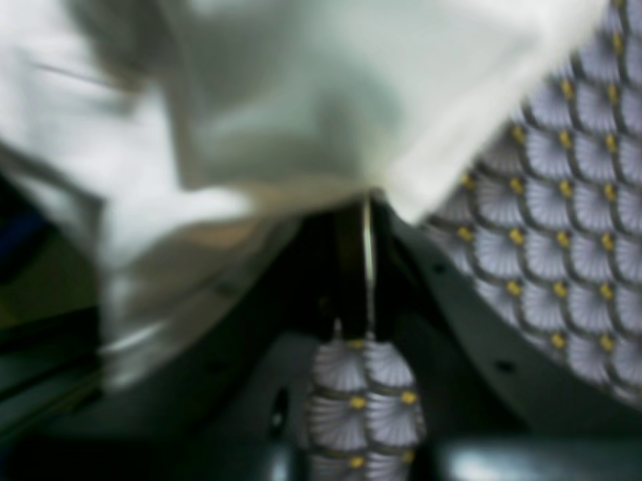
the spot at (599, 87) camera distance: 18 cm
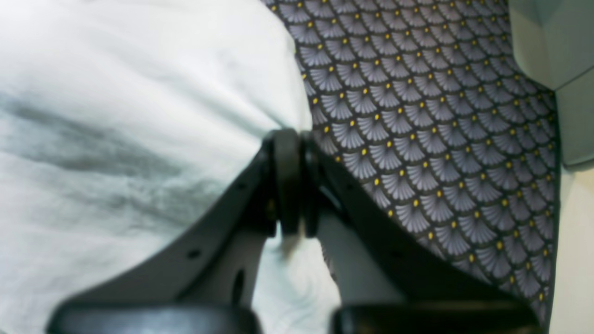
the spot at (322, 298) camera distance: 16 cm
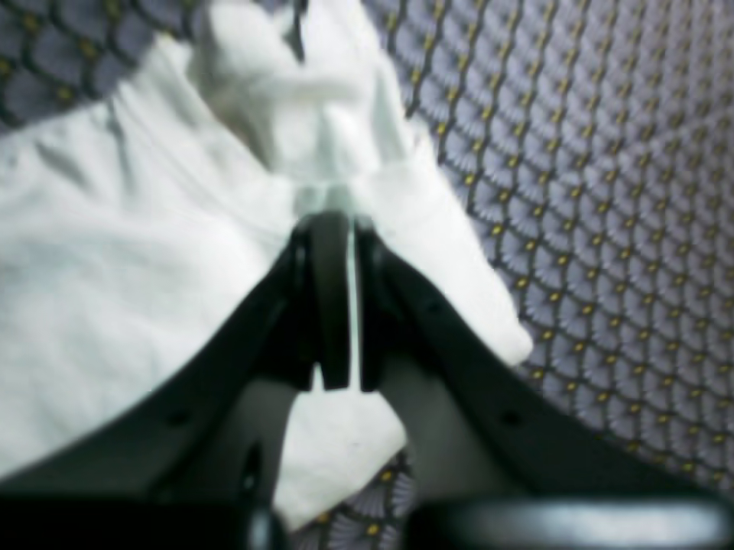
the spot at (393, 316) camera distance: 8 cm
